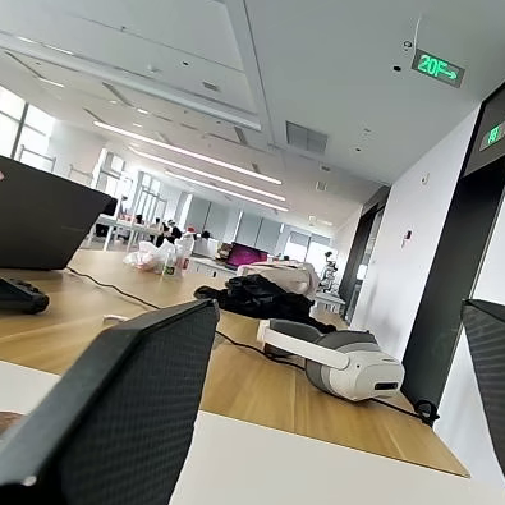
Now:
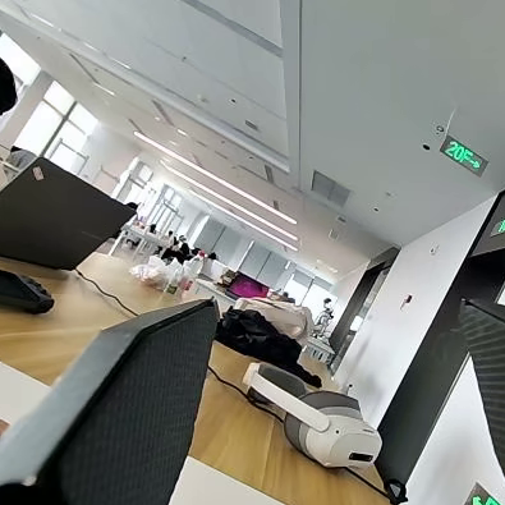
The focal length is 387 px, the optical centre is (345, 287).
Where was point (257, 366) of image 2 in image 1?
[268, 322]
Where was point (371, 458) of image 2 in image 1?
[396, 385]
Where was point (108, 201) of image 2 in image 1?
[76, 188]
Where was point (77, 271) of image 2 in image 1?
[69, 269]
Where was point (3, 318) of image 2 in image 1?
[0, 323]
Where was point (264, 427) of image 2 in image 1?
[286, 377]
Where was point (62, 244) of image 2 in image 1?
[45, 244]
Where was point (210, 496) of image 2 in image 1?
[243, 445]
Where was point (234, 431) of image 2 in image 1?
[257, 385]
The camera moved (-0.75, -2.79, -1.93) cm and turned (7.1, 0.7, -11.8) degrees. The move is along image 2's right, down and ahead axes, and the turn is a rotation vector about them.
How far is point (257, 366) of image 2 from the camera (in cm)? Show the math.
In image 1: (268, 322)
Lens distortion: small
Without the rotation = (268, 322) rotated by (-7.1, -0.7, 11.8) degrees = (251, 353)
Parallax in y = 353 - 366 = -13 px
Pixels from centre = 353 - 287 = 66 px
Depth = (focal length · move down - pixels from centre · move ahead) / parallax = (387 · (-2.79) - 66 · (-1.93)) / (-13) = (-1079.73 - (-127.38)) / (-13) = -952.35 / (-13) = 73.3 cm
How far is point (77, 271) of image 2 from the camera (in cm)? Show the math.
In image 1: (69, 269)
Lens distortion: small
Without the rotation = (69, 269) rotated by (-7.1, -0.7, 11.8) degrees = (68, 260)
Parallax in y = 260 - 271 = -11 px
Pixels from centre = 260 - 287 = -27 px
Depth = (focal length · move down - pixels from centre · move ahead) / parallax = (387 · (-2.79) - (-27) · (-1.93)) / (-11) = (-1079.73 - 52.11) / (-11) = -1131.84 / (-11) = 102.9 cm
